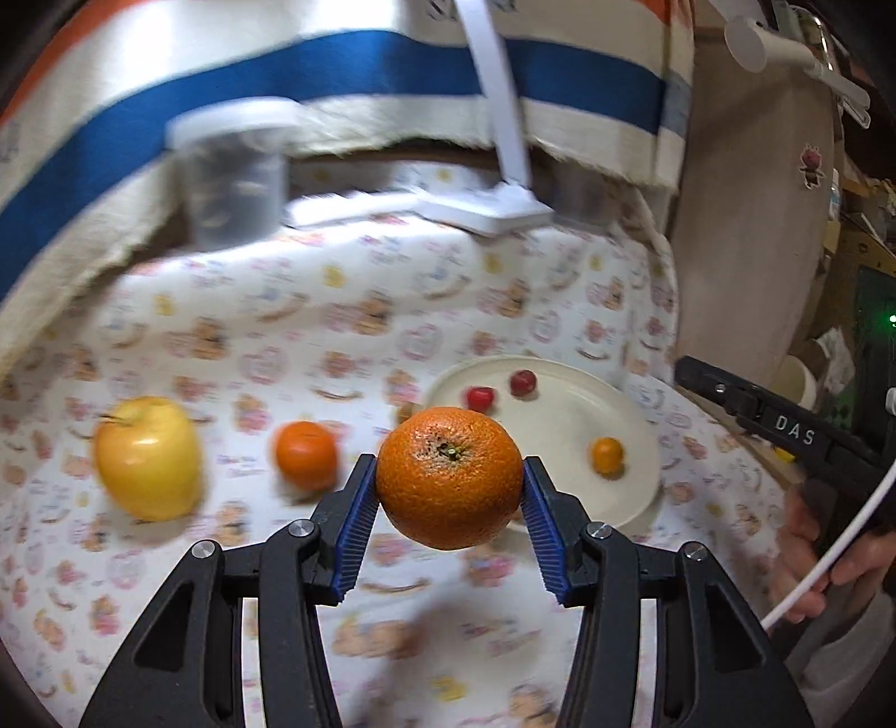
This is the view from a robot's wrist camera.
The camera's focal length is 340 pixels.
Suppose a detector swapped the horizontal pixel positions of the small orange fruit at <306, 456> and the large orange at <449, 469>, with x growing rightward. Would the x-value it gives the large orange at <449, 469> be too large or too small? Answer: too small
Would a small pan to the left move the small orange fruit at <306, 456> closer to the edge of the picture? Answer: no
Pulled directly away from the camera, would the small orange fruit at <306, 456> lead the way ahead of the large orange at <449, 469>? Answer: yes
